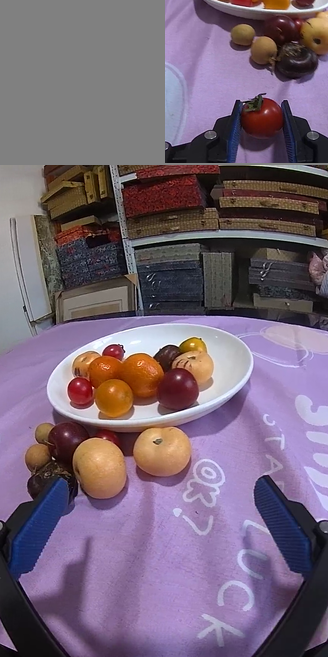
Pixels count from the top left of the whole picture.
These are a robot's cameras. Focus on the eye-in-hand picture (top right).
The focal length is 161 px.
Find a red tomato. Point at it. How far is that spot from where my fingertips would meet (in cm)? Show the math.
Where the fingertips would meet: pixel (261, 106), depth ≈ 13.1 cm
Red tomato: pixel (262, 117), depth ≈ 9.7 cm
Forward = object depth − fingertip depth = 9.7 − 13.1 = -3.4 cm
Right of the fingertips ≈ 0.0 cm
Down from the fingertips ≈ -0.1 cm
Distance = √(forward² + right² + down²) = √((-3.4)² + 0.0² + (-0.1)²) = 3.4 cm
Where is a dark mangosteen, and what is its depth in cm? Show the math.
Location: (297, 60)
Edge pixels: (277, 56), (316, 66)
Size in pixels = √((316 − 277)² + (66 − 56)²) = 40 px
True size ≈ 4.2 cm
Depth = focal length × true size / size in pixels = 161 × 4.2 / 40 = 16.9 cm
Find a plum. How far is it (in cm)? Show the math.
Location: (281, 27)
Edge pixels: (264, 35), (295, 24)
Size in pixels = √((295 − 264)² + (35 − 24)²) = 33 px
True size ≈ 3.7 cm
Depth = focal length × true size / size in pixels = 161 × 3.7 / 33 = 18.1 cm
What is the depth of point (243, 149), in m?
0.11
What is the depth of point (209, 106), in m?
0.14
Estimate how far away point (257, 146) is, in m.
0.12
